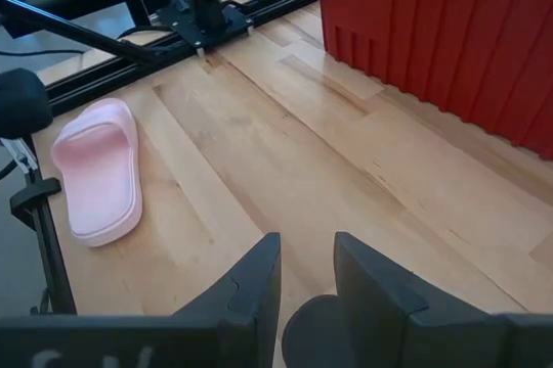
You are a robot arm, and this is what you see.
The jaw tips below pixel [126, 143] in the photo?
Yes

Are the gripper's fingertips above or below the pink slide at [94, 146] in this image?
Below

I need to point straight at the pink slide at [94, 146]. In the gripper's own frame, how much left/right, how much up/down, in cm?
24.9 centimeters to the left, then 4.5 centimeters down

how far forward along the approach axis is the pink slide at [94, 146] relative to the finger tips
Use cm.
About 31.6 centimeters

